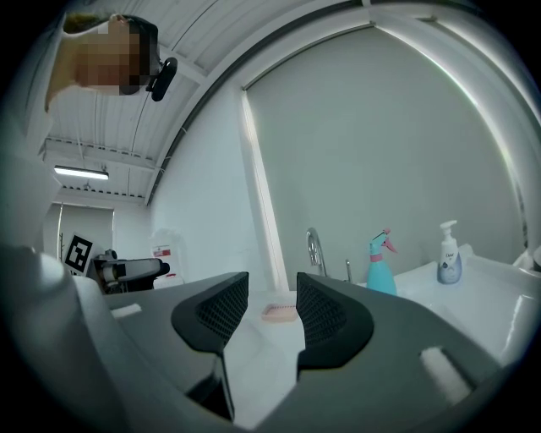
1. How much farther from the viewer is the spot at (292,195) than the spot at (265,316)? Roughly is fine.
The spot at (292,195) sits 29 centimetres further back.
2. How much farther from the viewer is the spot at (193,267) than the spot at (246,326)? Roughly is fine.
The spot at (193,267) sits 60 centimetres further back.
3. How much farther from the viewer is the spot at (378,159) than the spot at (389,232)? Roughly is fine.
The spot at (378,159) sits 17 centimetres further back.
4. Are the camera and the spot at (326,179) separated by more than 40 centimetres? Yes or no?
Yes.
